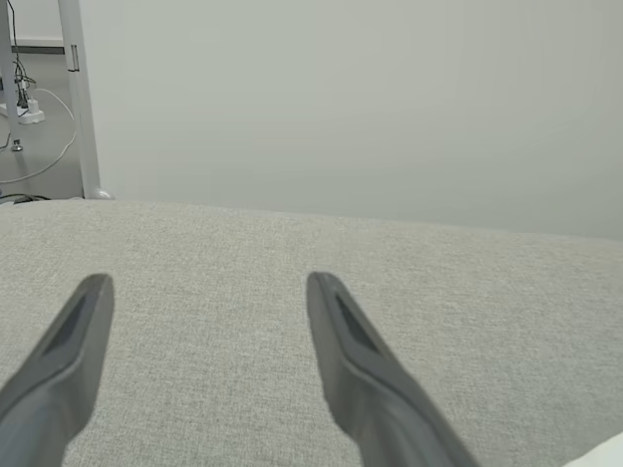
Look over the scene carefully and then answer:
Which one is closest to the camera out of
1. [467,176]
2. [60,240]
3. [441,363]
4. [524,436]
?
[524,436]

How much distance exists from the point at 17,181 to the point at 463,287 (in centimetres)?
128.9

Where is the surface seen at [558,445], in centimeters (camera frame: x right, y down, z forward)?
(11.3, 10.0, 25.3)

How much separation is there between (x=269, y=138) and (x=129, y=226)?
309 mm

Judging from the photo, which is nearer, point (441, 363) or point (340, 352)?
point (340, 352)

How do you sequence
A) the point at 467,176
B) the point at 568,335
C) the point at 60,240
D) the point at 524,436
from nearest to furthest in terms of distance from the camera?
the point at 524,436 < the point at 568,335 < the point at 60,240 < the point at 467,176

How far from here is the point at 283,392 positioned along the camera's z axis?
0.25 metres

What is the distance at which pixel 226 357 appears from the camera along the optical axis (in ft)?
0.88

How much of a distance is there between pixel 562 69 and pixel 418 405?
0.64m

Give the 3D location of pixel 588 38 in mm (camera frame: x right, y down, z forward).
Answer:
(291, -210, 610)

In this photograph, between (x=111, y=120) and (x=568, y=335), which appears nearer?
(x=568, y=335)

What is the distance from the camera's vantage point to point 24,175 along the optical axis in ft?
4.19

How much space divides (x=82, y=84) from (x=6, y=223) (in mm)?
304

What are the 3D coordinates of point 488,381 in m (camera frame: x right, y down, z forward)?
(0.091, 0.079, 0.281)

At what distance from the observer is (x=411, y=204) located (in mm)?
712

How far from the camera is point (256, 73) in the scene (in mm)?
617

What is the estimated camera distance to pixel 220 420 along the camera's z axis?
0.23 metres

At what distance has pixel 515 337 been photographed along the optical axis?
31.7 cm

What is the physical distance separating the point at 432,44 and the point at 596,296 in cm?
35.3

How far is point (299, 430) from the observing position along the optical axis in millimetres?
235

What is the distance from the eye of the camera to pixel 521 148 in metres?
0.68

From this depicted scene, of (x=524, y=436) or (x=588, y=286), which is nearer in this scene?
(x=524, y=436)

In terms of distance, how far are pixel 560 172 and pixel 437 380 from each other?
1.646ft
